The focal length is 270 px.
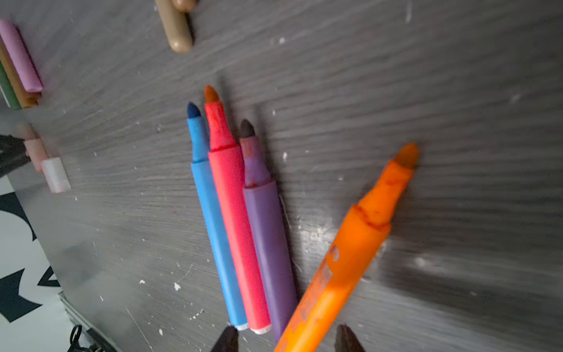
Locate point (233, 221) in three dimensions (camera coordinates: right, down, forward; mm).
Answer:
(-23, 21, 126)

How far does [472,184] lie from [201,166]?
0.359ft

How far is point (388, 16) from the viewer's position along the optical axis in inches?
3.02

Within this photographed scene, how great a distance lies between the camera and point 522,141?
0.066 metres

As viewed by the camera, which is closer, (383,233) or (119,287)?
(383,233)

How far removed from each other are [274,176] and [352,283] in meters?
0.055

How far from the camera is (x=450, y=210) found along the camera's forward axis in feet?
0.265

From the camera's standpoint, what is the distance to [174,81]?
5.68 inches

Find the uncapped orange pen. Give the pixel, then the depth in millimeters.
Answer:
[339, 269], 90 millimeters

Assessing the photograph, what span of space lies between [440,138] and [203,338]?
232 millimetres

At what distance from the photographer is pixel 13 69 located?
27.8 centimetres

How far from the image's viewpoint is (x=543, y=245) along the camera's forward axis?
0.226 feet

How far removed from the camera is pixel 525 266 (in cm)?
7.3

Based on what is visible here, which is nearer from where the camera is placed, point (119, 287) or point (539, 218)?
point (539, 218)

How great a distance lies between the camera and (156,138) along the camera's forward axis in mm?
172

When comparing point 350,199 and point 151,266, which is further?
point 151,266

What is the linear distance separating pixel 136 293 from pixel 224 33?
0.288 m

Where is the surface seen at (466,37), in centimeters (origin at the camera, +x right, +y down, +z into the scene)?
(4.7, -3.3, 6.7)
